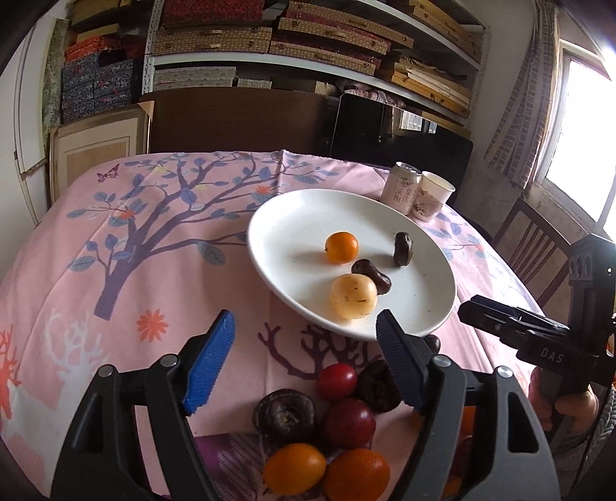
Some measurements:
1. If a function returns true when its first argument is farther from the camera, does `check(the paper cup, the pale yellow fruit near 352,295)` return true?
yes
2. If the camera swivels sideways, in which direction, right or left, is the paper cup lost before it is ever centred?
left
